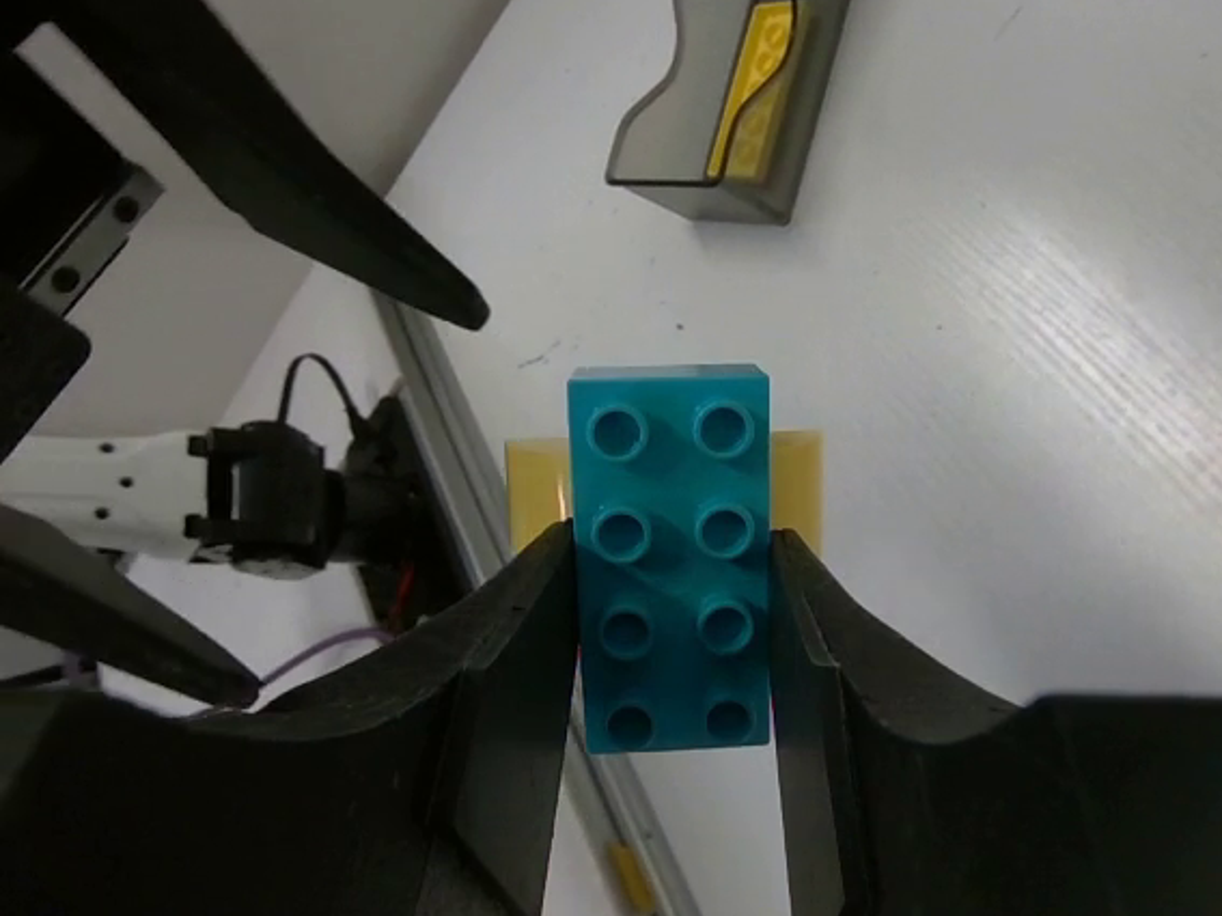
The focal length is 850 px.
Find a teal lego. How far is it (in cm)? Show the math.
Position in the image: (669, 440)
Edges: (668, 368), (675, 749)
Size in pixels = sqrt((675 - 668)^2 + (749 - 368)^2) = 381 px
True size ≈ 6.1 cm
Depth = focal length * true size / size in pixels = 850 * 6.1 / 381 = 13.6 cm
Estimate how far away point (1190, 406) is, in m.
0.306
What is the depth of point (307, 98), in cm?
63.4
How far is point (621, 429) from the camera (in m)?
0.129
